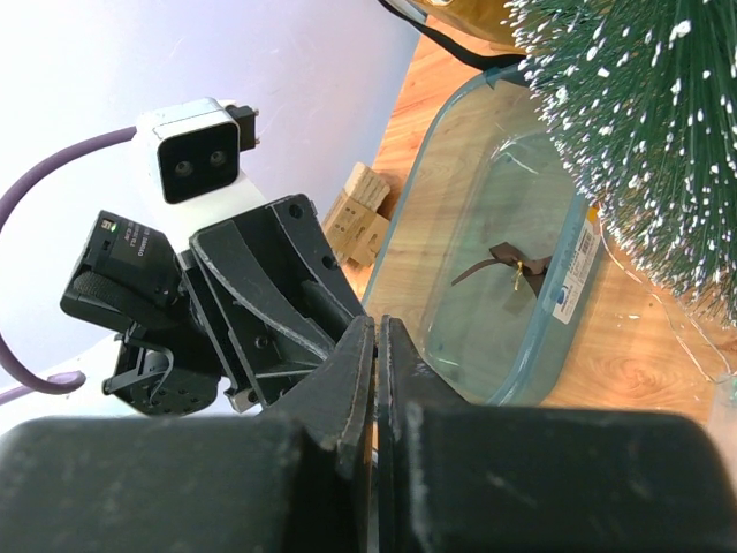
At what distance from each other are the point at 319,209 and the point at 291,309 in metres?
0.65

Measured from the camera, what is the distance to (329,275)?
0.807ft

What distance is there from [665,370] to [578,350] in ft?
0.24

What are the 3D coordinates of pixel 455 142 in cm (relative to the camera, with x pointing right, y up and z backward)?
(10.7, 16.6, -60.7)

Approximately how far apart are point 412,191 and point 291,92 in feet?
1.15

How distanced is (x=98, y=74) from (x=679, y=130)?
756mm

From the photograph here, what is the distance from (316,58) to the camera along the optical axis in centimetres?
83.8

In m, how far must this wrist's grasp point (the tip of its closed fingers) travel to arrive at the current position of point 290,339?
0.10

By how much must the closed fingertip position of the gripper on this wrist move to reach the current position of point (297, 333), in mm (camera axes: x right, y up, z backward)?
(-28, -8, -73)

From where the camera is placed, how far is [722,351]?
33.8 centimetres

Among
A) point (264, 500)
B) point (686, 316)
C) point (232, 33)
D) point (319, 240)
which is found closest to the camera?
point (264, 500)

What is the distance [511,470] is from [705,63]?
0.14 meters

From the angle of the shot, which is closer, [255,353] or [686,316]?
[255,353]

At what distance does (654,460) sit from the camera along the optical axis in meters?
0.03

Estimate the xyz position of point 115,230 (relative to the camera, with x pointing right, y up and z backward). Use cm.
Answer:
(-14.8, 2.7, -29.0)

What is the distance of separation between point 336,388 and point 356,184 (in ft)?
2.10

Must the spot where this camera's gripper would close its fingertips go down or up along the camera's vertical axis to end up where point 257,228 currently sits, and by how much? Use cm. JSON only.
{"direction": "up", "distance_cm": 4.1}

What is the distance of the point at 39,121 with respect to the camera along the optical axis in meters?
0.66

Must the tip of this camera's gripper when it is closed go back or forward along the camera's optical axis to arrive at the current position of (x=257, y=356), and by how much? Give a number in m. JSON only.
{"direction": "forward", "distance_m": 0.097}

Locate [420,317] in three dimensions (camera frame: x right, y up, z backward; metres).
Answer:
(0.065, -0.051, -0.615)

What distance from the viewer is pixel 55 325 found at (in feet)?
2.25

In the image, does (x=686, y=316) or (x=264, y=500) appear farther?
(x=686, y=316)

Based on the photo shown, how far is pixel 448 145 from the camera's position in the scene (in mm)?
605

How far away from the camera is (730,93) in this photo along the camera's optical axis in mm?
127

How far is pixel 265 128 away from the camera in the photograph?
80.8 cm

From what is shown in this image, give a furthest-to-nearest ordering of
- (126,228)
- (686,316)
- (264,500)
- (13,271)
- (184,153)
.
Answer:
1. (13,271)
2. (686,316)
3. (126,228)
4. (184,153)
5. (264,500)

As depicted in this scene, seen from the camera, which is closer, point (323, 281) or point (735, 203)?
point (735, 203)
